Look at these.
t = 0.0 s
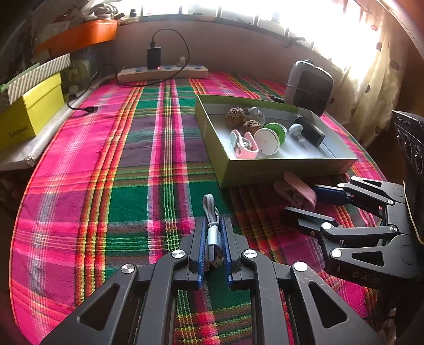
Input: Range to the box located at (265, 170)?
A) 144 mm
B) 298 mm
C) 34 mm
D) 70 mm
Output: A
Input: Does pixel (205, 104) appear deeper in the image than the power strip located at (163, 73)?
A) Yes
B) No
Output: B
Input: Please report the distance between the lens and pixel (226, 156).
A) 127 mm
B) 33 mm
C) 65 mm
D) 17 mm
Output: A
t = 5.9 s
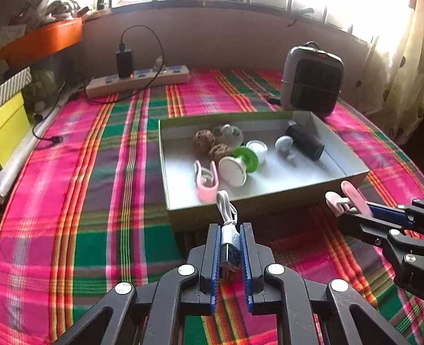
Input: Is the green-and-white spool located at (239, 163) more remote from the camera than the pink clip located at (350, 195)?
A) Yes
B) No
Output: A
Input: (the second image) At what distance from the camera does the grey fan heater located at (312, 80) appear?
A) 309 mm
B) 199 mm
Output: A
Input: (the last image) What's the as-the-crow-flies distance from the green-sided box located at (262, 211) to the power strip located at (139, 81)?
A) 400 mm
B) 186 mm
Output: A
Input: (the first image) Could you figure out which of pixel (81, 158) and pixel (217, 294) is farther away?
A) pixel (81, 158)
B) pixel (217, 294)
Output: A
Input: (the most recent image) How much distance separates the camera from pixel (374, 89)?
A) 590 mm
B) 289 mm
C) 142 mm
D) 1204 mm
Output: A
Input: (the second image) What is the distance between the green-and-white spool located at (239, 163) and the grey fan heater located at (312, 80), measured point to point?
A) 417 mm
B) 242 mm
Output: B
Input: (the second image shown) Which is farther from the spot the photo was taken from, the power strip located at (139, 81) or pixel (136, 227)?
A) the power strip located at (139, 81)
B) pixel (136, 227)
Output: A
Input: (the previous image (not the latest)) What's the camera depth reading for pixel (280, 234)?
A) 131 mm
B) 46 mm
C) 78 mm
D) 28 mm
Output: A
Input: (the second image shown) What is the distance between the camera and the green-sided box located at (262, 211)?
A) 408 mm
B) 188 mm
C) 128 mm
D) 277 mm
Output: B
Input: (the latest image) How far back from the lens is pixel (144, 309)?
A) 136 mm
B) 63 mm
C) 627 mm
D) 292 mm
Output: B
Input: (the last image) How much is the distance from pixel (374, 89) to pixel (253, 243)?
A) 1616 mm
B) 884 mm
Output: B
